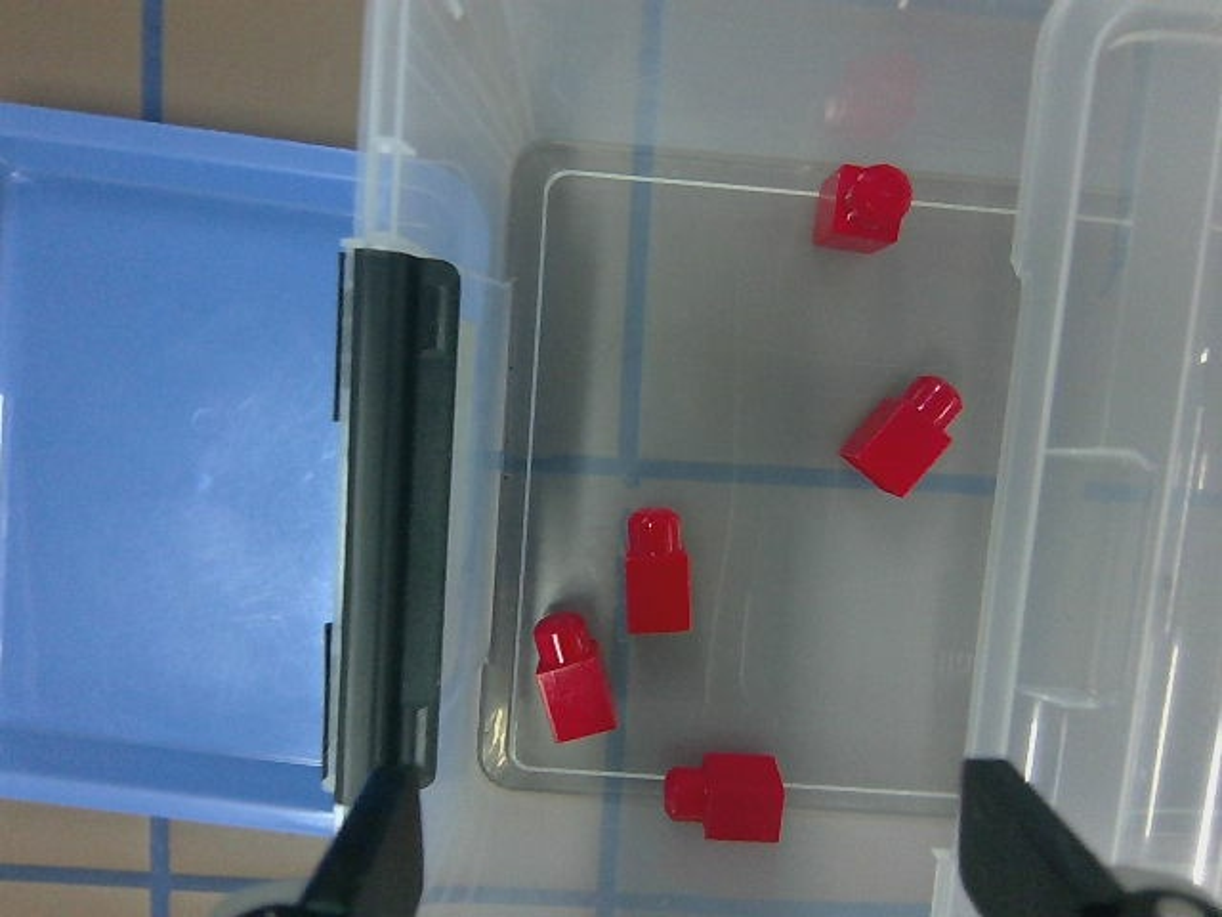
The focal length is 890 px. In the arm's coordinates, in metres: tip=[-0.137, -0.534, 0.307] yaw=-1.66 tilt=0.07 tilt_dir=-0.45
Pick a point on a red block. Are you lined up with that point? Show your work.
Red block: pixel (902, 438)
Where the gripper would land: (634, 559)
Gap right in the image ≈ 0.125 m
Gap up in the image ≈ 0.054 m
Image right, in the arm's axes = (cos(yaw), sin(yaw)) = (cos(-1.66), sin(-1.66)) = (-0.089, -0.996)
Image up, in the arm's axes = (-sin(yaw), cos(yaw)) = (0.996, -0.089)
Move = gap right × image right + gap up × image up = 0.125 × (-0.089, -0.996) + 0.054 × (0.996, -0.089) = (0.043, -0.129) m
Goal = tip + move = (-0.137, -0.534) + (0.043, -0.129) = (-0.094, -0.663) m
Distance to move = √(0.043² + (-0.129)²) = 0.136 m
Lined up (within 0.02 m)? 0.136 ≥ 0.02, so no
